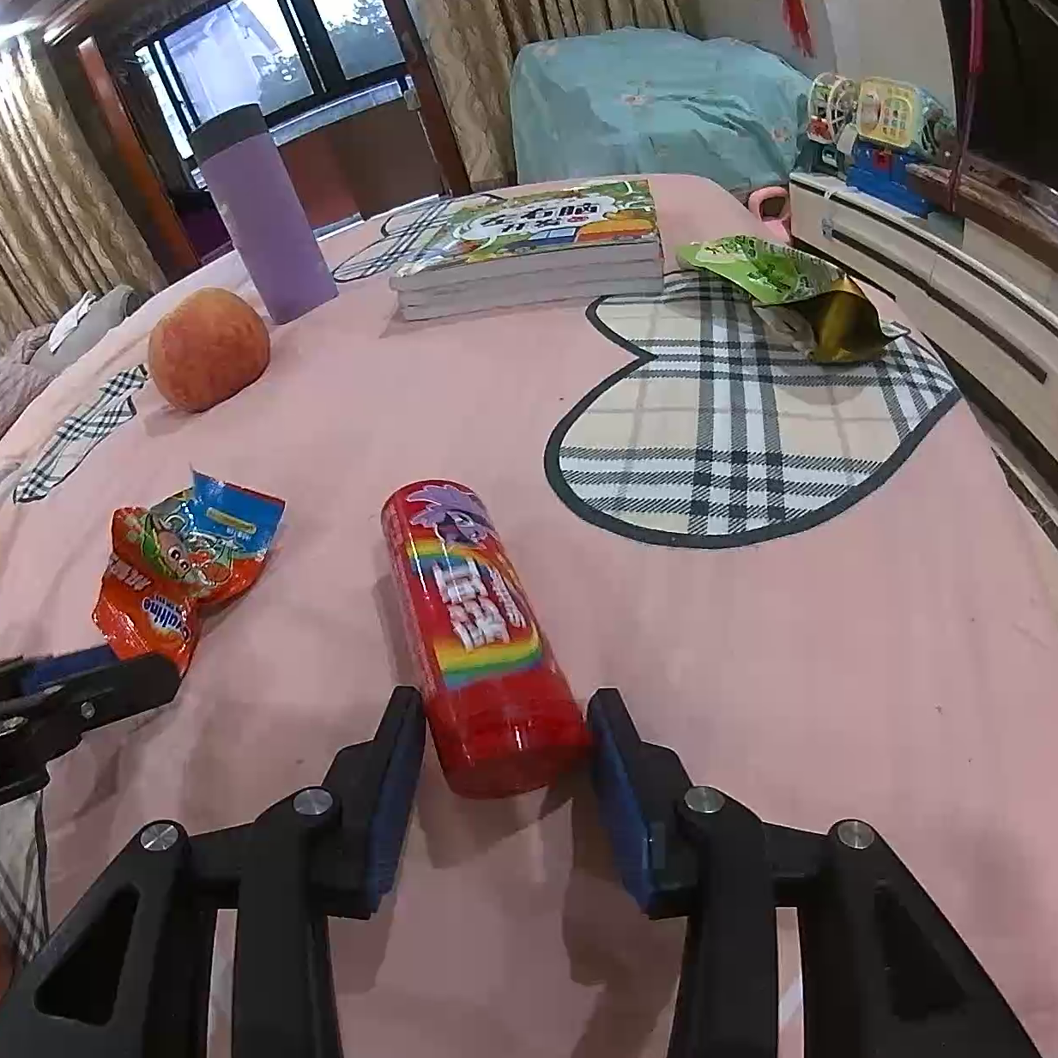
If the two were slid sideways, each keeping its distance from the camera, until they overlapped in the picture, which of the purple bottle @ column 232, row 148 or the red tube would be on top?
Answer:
the red tube
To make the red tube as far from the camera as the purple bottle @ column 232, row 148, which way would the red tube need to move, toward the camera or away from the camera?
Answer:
away from the camera
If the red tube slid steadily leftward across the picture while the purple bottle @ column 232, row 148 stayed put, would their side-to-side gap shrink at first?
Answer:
yes
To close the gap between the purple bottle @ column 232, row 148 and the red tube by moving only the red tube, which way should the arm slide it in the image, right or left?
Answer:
left
